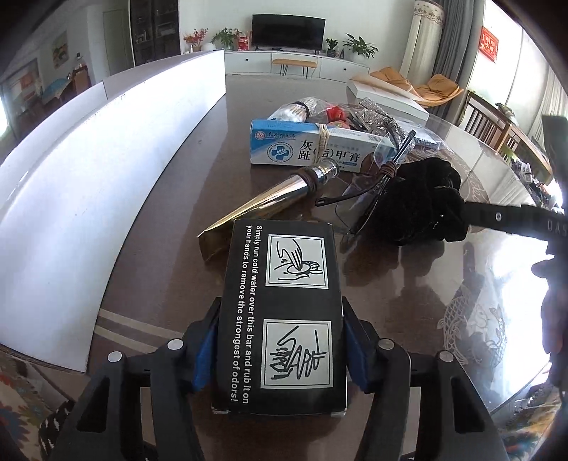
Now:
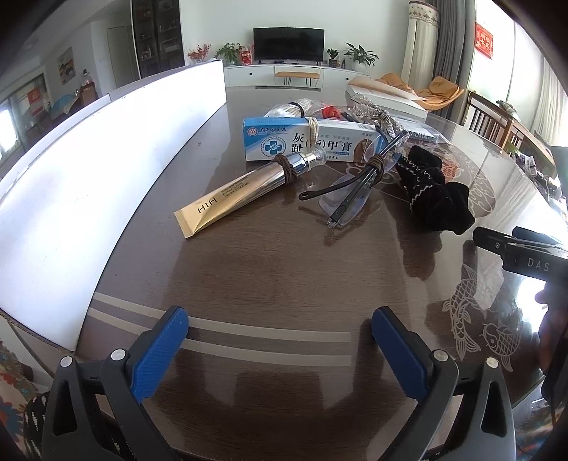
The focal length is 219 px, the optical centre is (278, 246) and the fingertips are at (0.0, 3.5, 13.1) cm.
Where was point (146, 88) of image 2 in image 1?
[147, 84]
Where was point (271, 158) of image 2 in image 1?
[278, 164]
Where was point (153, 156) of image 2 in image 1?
[153, 157]
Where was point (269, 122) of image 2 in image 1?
[278, 127]
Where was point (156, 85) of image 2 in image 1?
[156, 79]
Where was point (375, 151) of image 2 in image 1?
[383, 162]
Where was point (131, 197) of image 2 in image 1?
[131, 204]
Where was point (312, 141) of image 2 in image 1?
[320, 149]
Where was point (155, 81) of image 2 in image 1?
[155, 75]
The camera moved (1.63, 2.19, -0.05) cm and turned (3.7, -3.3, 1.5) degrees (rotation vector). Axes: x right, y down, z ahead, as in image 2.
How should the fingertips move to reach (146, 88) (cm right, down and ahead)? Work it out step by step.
Match in image 1: (147, 84)
Lens distortion: too large to triangulate
Depth by eye ≈ 14.1 cm
Right of the camera ≈ -12.7 cm
Down from the camera ≈ -15.2 cm
Offset = (right, down, depth) − fingertips = (-12.7, -15.2, 14.1) − (0.0, 3.5, 13.1) = (-12.7, -18.7, 1.0) cm
If I closed now, would that point be between the fingertips? no
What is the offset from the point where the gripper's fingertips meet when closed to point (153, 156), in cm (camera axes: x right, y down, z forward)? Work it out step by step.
Match in image 1: (153, 157)
Lens distortion: too large to triangulate
Depth by eye ≈ 18.7 cm
Right of the camera ≈ -13.0 cm
Down from the camera ≈ -9.3 cm
Offset = (right, down, depth) − fingertips = (-13.0, -9.3, 18.7) − (0.0, 3.5, 13.1) = (-13.0, -12.8, 5.6) cm
If I closed now, would that point be between the fingertips? no
